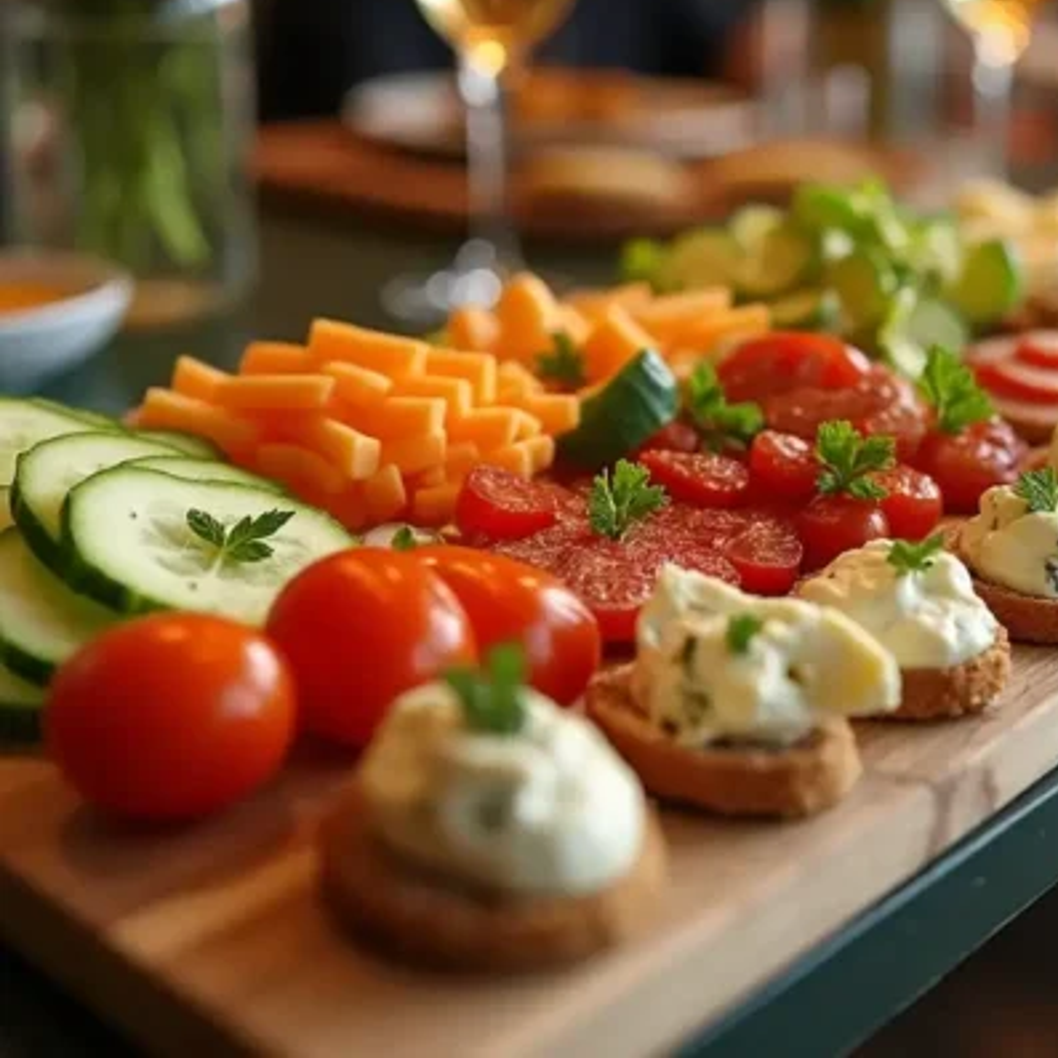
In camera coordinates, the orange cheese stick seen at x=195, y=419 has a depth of 0.654 m.
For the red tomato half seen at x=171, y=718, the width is 0.036 m.
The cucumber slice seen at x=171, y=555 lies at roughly 0.571 m from the camera.
